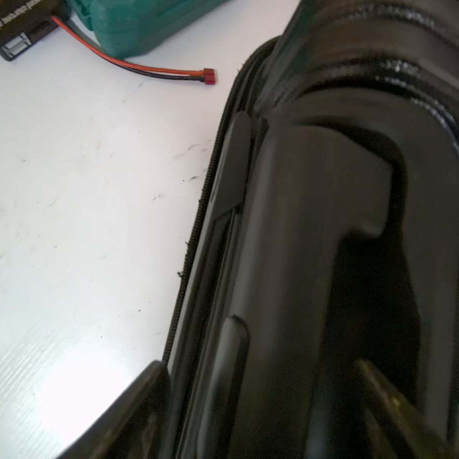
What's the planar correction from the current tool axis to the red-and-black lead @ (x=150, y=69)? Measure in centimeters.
Left: 11cm / up: 10cm
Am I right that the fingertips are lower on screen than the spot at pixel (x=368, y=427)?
No
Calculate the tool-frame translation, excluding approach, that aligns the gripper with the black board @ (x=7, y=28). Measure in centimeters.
Left: 20cm / up: 13cm
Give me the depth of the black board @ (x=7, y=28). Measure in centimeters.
20cm
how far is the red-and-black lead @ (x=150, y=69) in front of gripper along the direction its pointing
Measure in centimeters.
22cm
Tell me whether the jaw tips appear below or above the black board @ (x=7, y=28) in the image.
Below
